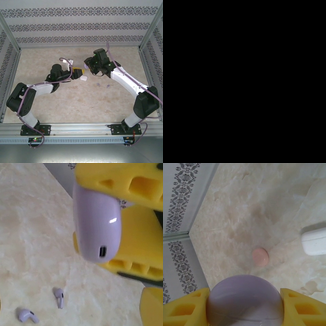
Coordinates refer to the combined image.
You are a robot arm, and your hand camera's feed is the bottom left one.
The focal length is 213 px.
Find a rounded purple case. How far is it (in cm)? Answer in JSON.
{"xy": [97, 223], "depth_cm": 9.5}
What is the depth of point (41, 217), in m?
0.479
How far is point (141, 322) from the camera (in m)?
0.482
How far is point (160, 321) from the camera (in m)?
0.073
